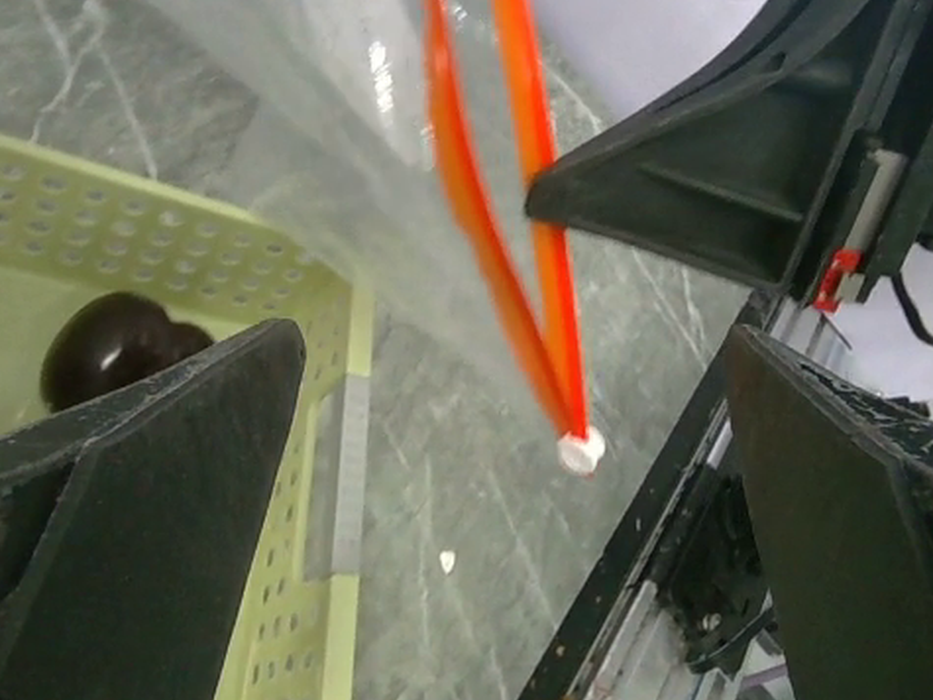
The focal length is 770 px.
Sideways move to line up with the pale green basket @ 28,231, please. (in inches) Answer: Maybe 9 in to the left.
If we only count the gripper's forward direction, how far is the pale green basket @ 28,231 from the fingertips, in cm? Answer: That'd be 13 cm.
